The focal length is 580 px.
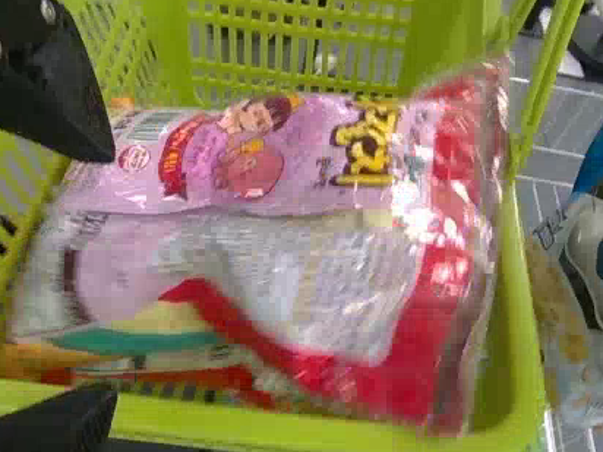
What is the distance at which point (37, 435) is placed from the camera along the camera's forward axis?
13.5 cm

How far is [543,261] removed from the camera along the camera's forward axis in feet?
1.531

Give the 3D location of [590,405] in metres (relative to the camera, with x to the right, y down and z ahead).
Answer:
(0.218, 0.136, 0.414)

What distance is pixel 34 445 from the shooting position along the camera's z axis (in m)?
0.130

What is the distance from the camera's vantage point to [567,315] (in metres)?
0.429

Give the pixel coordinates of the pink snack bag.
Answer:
(248, 164)

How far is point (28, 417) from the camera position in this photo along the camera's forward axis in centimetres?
14.2

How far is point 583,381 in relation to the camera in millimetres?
405

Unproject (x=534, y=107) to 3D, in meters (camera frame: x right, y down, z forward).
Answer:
(0.092, -0.046, 0.225)

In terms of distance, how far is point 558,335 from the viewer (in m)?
0.437

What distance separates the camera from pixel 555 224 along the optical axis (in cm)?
46.7
